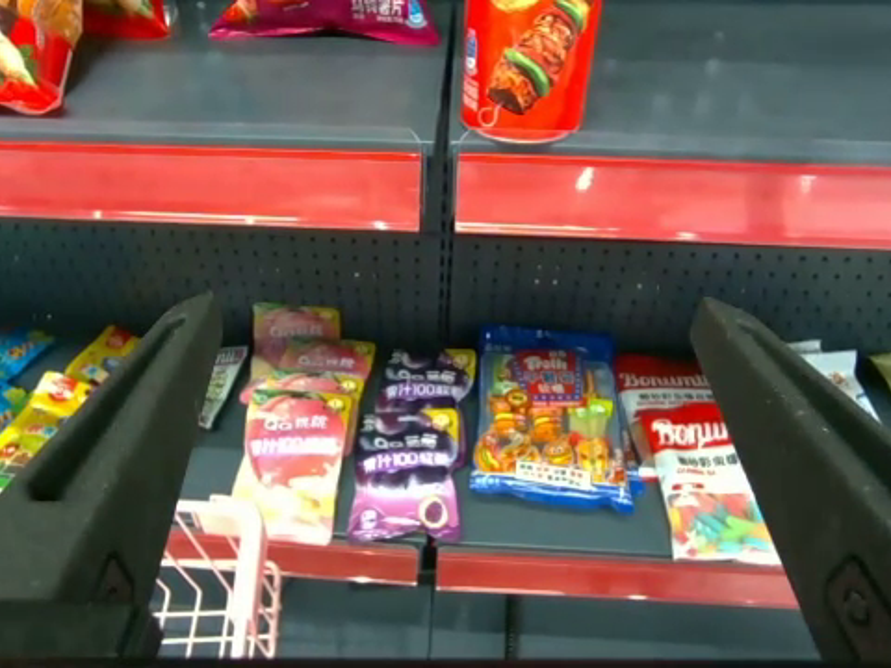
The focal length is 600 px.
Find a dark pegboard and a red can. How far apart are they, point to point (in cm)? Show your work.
Dark pegboard: pixel (867, 299), depth: about 71.6 cm
Red can: pixel (529, 36), depth: about 27.2 cm
Gap across the image: about 49.6 cm
Depth gap = 71.6 - 27.2 = 44.4 cm
Distance = sqrt(gap across the image^2 + depth gap^2) = sqrt(49.6^2 + 44.4^2) = 66.6 cm
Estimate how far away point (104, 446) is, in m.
0.086
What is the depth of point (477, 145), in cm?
29.7
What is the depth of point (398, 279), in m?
0.728
